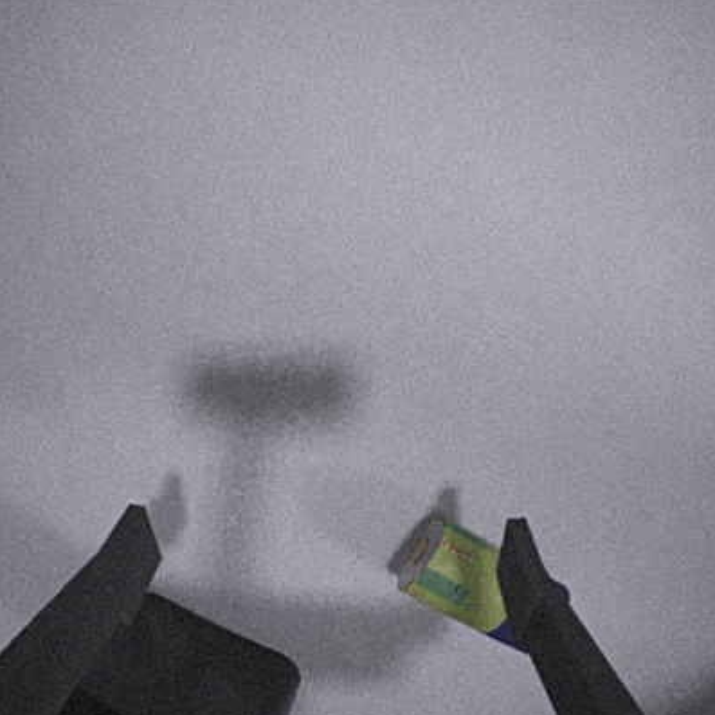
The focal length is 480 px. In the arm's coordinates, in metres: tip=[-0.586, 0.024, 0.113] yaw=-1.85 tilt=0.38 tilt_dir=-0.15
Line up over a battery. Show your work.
Battery: pixel (460, 579)
Where the gripper would land: (343, 496)
Offset right in the image ≈ 0.044 m
Offset up in the image ≈ -0.021 m
Image right, in the arm's axes = (cos(yaw), sin(yaw)) = (cos(-1.85), sin(-1.85)) = (-0.276, -0.961)
Image up, in the arm's axes = (-sin(yaw), cos(yaw)) = (0.961, -0.276)
Move = offset right · image right + offset up · image up = 0.044 · (-0.276, -0.961) + (-0.021) · (0.961, -0.276) = (-0.032, -0.036) m
Goal = tip + move = (-0.586, 0.024) + (-0.032, -0.036) = (-0.618, -0.012) m
Length of the move = √((-0.032)² + (-0.036)²) = 0.048 m
Already lined up (within 0.02 m)? 0.048 ≥ 0.02, so no
